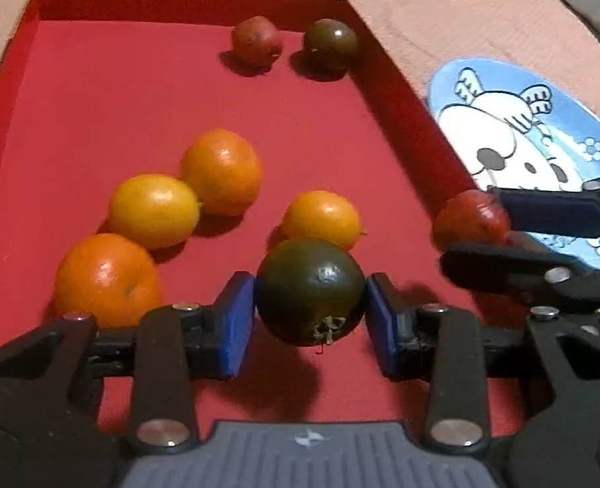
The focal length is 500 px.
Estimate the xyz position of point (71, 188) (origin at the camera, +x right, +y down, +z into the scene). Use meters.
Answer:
(-0.109, -0.024, 0.219)

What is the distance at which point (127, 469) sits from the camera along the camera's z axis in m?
0.057

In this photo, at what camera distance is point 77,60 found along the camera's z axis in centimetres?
27.6

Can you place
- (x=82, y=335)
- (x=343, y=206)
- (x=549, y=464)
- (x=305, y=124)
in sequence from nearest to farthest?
(x=549, y=464)
(x=82, y=335)
(x=343, y=206)
(x=305, y=124)

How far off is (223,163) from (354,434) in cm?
16.1

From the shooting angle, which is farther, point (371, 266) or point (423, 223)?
point (423, 223)

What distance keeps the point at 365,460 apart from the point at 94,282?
122mm

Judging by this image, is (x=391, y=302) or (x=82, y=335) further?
(x=391, y=302)

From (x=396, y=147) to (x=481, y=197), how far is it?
11.9cm

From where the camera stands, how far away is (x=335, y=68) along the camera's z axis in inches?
12.82

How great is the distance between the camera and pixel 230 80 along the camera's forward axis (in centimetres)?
30.1

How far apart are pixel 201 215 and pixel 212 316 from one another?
0.120 metres

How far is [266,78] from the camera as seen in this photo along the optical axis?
0.311 m

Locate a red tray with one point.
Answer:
[0,123]

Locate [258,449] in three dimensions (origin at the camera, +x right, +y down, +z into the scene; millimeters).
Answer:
(-6, 28, 63)

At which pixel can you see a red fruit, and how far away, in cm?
(256, 40), 29.6 cm

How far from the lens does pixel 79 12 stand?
297 mm

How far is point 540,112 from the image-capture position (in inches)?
14.43

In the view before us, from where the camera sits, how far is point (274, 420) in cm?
18.1

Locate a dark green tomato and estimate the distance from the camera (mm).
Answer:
[311, 293], 141 mm

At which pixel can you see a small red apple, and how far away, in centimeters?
(468, 220), 18.3 centimeters

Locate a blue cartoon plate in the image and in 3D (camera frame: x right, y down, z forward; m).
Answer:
(524, 129), at (0.178, -0.086, 0.357)
